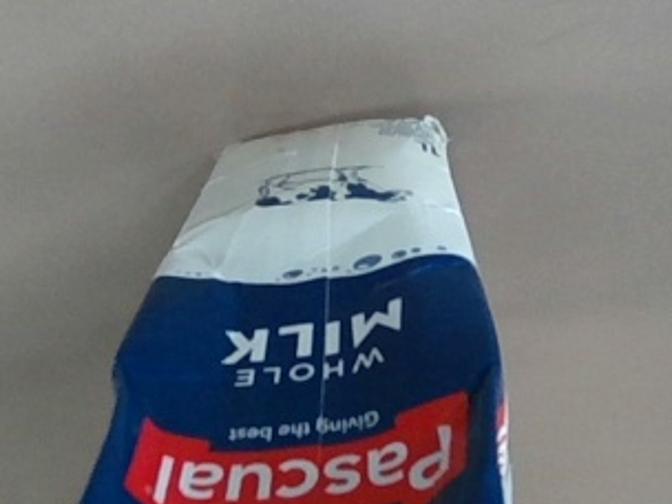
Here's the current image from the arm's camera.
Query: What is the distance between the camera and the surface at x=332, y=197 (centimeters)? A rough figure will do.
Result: Somewhere near 21 cm.
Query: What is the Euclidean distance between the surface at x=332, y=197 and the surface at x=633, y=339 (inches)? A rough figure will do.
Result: Estimated: 6 in.
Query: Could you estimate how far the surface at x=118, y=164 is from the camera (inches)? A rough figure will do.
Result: It's roughly 11 in from the lens.
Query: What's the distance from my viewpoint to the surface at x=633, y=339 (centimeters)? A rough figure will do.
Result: The depth is 31 cm.
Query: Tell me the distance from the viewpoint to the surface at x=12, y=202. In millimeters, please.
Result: Roughly 295 mm from the viewpoint.
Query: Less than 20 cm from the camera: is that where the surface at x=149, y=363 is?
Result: yep
